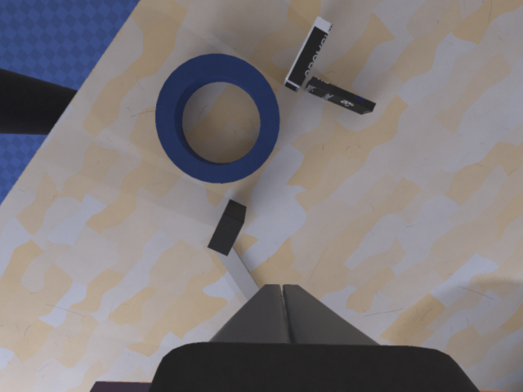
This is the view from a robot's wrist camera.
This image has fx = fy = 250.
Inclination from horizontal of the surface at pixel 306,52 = 1 degree
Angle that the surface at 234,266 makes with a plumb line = 90 degrees
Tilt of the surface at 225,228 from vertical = 90 degrees
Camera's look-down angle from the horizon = 78 degrees
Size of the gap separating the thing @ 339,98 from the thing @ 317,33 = 0.5 cm
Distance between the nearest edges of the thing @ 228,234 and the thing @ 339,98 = 12.5 cm
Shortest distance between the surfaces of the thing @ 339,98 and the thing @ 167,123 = 2.9 cm
